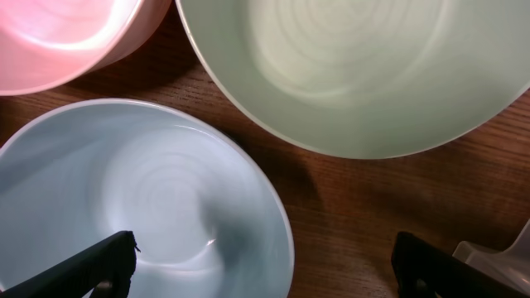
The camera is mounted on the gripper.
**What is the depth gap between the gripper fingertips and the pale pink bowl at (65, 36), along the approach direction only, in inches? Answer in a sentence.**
Only counting the approach direction, the pale pink bowl at (65, 36) is forward of the fingertip plane by 2.6 in.

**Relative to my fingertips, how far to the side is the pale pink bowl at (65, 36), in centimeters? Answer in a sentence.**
The TCP must translate sideways to align with the pale pink bowl at (65, 36), by 9.4 cm left.

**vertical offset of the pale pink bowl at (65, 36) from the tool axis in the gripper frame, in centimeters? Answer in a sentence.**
The up/down offset of the pale pink bowl at (65, 36) from the tool axis, in gripper coordinates, is 6.5 cm up.

